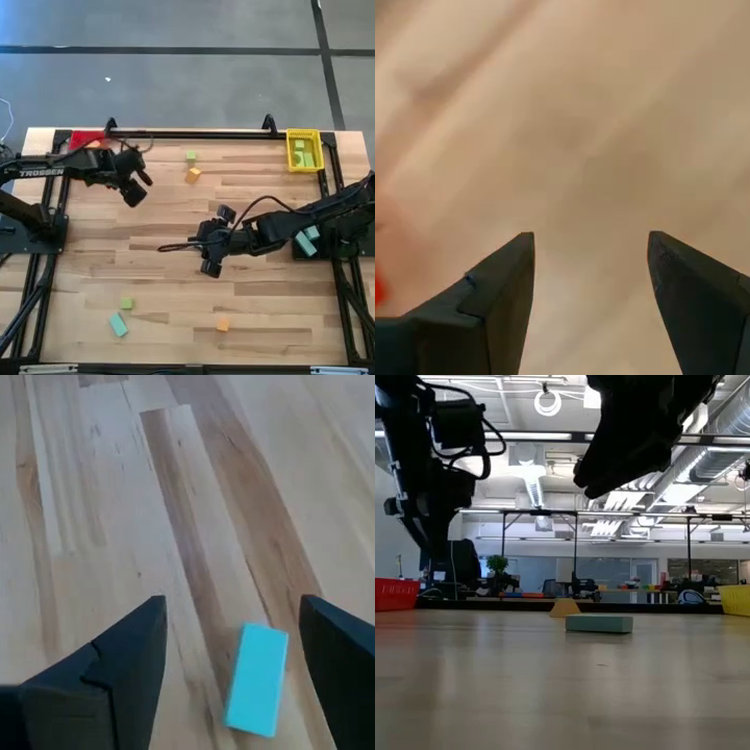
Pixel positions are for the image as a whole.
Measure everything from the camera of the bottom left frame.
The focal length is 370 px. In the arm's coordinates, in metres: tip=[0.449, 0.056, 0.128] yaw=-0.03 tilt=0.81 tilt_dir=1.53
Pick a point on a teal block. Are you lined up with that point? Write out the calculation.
Teal block: at (256, 680)
Spot straight below the gripper: (216, 670)
Gap right in the picture ≈ 0.023 m
Gap up in the picture ≈ -0.007 m
Picture right, in the arm's axes = (cos(yaw), sin(yaw)) = (cos(-0.03), sin(-0.03)) = (1.000, -0.030)
Picture up, in the arm's axes = (-sin(yaw), cos(yaw)) = (0.030, 1.000)
Move = gap right * picture right + gap up * picture up = 0.023 * (1.000, -0.030) + (-0.007) * (0.030, 1.000) = (0.023, -0.008) m
Goal = tip + move = (0.449, 0.056) + (0.023, -0.008) = (0.472, 0.048) m
Length of the move = sqrt(0.023^2 + (-0.008)^2) = 0.024 m
Lined up (within 0.02 m)? 0.024 >= 0.02, so no
